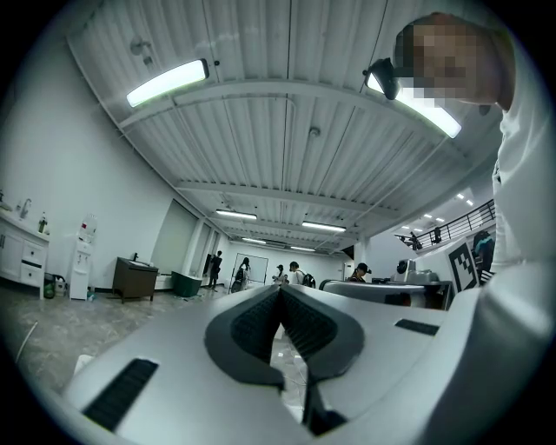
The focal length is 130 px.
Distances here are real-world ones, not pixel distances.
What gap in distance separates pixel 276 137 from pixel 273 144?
139 millimetres

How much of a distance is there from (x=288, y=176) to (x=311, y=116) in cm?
116.3

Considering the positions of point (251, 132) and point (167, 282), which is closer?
point (251, 132)

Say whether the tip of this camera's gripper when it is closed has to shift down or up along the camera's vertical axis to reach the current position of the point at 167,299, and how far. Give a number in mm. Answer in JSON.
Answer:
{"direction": "down", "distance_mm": 1905}

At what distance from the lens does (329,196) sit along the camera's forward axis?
2723 mm

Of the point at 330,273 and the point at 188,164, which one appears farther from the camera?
the point at 330,273

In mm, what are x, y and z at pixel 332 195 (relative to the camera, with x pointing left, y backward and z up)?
(-1158, -2680, 560)

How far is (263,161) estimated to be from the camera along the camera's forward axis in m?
2.091

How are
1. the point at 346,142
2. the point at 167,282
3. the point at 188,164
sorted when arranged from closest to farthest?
the point at 346,142 → the point at 188,164 → the point at 167,282

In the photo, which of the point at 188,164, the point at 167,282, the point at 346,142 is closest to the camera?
the point at 346,142

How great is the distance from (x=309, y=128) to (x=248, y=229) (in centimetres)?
409.1

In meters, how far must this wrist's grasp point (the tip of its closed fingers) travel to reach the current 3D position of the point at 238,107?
1.922

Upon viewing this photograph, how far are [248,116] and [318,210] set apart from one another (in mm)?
2680

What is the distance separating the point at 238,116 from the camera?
1.384 meters

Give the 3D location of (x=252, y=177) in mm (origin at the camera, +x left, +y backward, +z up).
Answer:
(528, -2538, 892)

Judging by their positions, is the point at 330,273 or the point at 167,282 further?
the point at 330,273

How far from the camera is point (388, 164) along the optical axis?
5.286ft

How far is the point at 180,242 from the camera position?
3663 millimetres

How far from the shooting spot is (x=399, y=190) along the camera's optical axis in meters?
2.054

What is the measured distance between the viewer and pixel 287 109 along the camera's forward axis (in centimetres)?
123.0

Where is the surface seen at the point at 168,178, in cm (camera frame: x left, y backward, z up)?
(268.2, -254.2, 105.3)

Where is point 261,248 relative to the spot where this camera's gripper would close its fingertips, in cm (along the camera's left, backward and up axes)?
(72.4, -514.8, -102.2)

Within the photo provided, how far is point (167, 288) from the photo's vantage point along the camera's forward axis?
292.0 cm

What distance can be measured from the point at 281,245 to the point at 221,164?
373.9 centimetres

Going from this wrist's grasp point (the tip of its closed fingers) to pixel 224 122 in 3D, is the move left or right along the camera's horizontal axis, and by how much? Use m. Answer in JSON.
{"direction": "left", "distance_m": 0.748}

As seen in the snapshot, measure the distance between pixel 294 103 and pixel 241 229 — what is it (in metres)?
4.417

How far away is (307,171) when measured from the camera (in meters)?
2.172
